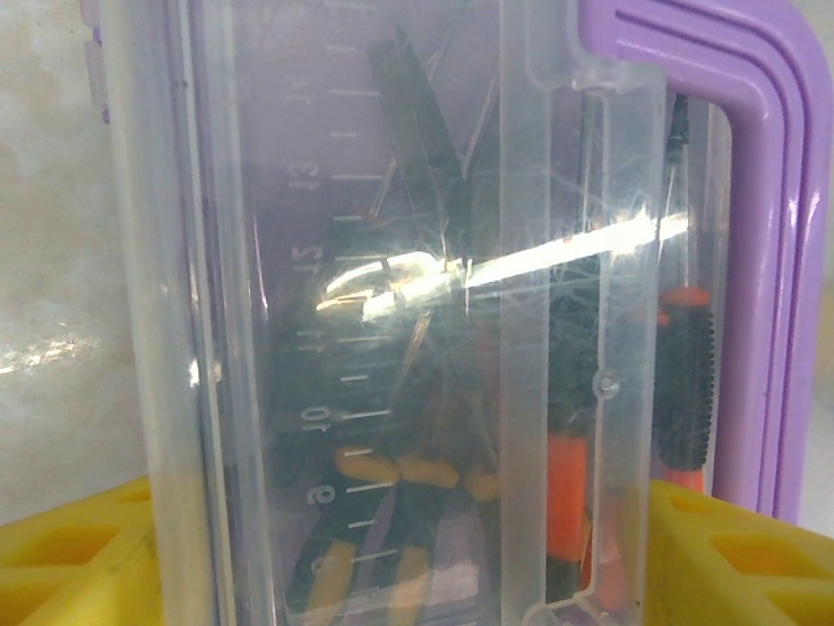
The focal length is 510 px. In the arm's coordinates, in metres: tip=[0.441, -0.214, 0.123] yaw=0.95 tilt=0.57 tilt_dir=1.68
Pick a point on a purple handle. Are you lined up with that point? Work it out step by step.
Purple handle: pixel (748, 58)
Spot straight below the gripper: (412, 504)
Gap right in the picture ≈ 0.052 m
Gap up in the picture ≈ 0.080 m
Picture right, in the arm's axes = (cos(yaw), sin(yaw)) = (cos(0.95), sin(0.95)) = (0.582, 0.813)
Picture up, in the arm's axes = (-sin(yaw), cos(yaw)) = (-0.813, 0.582)
Move = gap right * picture right + gap up * picture up = 0.052 * (0.582, 0.813) + 0.080 * (-0.813, 0.582) = (-0.035, 0.089) m
Goal = tip + move = (0.441, -0.214) + (-0.035, 0.089) = (0.406, -0.125) m
Distance to move = sqrt((-0.035)^2 + 0.089^2) = 0.096 m
Lined up (within 0.02 m)? 0.096 >= 0.02, so no
